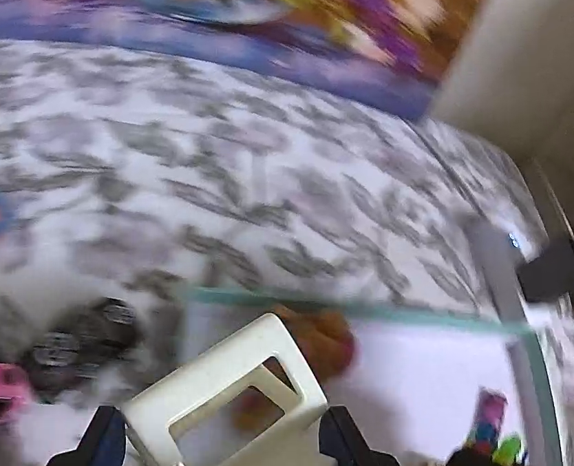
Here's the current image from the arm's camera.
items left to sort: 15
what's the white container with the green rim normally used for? it's normally used for holding and sorting small items.
If you measured from the camera, would pixel (128, 314) or pixel (70, 191) be closer? Pixel (128, 314).
Given 0.6 metres, is pixel (473, 357) nearer the camera than that? Return a boolean. True
Who's farther from the camera here, pixel (211, 171) or pixel (111, 451)? Pixel (211, 171).
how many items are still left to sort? 15 items
What is the depth value of pixel (102, 111)? ~0.328 metres.
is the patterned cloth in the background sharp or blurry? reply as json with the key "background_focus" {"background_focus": "blurry"}
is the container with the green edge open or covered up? it's open, with no lid on top.
